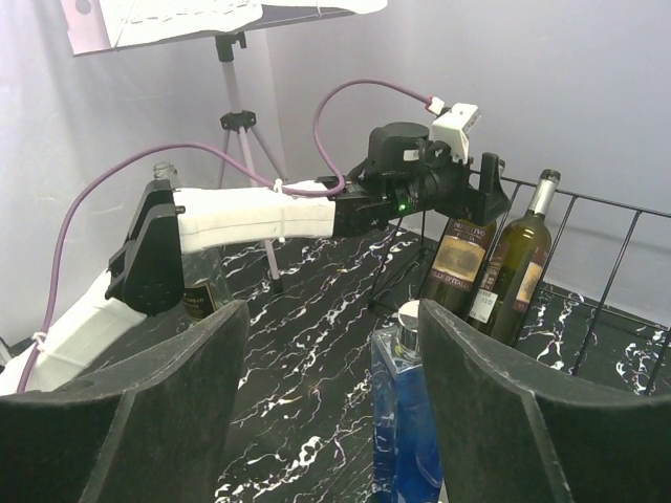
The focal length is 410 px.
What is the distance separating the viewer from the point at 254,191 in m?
0.474

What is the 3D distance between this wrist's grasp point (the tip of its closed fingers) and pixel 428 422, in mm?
247

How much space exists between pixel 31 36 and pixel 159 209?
1.575ft

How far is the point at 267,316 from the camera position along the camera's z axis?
75.1 centimetres

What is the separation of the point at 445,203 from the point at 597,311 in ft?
1.130

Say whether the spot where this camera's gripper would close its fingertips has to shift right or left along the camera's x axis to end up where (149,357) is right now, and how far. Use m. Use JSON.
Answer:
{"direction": "left", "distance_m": 0.040}

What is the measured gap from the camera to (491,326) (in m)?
0.619

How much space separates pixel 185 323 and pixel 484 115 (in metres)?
0.655

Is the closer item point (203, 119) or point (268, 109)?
point (203, 119)

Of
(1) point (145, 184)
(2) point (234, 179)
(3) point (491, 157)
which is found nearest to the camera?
(3) point (491, 157)

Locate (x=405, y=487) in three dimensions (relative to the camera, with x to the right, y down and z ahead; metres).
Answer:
(0.069, 0.232, 0.407)

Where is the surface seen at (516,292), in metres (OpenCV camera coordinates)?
(0.267, 0.055, 0.606)

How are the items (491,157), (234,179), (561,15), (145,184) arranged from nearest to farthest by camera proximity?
(491,157)
(561,15)
(145,184)
(234,179)

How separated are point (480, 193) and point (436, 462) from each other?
1.109ft

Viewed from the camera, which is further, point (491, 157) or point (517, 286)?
point (517, 286)

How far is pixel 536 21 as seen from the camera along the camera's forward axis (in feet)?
1.992

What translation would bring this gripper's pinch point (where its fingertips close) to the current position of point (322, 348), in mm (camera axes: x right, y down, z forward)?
(-21, 134, 535)

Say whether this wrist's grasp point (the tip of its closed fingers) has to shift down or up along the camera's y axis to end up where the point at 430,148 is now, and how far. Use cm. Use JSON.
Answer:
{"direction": "up", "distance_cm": 15.0}

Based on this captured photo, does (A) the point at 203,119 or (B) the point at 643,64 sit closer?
(B) the point at 643,64

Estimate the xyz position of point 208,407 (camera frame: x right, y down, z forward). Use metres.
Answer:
(-0.032, 0.038, 0.104)

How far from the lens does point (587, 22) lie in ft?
1.866

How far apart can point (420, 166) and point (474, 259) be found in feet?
0.704

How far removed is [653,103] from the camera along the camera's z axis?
1.841 ft

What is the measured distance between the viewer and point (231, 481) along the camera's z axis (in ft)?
1.706

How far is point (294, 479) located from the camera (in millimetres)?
517

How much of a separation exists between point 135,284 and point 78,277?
19.93 inches

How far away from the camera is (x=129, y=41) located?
21.15 inches
